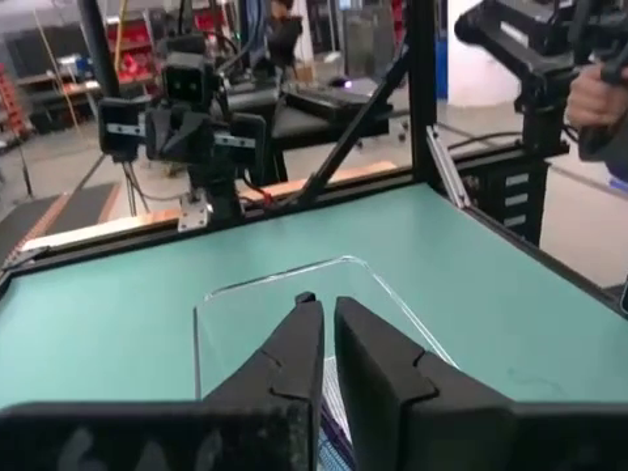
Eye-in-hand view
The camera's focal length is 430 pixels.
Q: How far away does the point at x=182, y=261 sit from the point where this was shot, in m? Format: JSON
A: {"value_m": 0.649}
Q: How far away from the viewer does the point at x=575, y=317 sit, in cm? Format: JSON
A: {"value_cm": 42.9}
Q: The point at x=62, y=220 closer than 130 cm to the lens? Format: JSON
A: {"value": false}
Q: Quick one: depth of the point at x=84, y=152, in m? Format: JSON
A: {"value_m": 4.835}
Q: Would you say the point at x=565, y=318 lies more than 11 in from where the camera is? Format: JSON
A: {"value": true}
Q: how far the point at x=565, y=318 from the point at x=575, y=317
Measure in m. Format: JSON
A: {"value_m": 0.009}
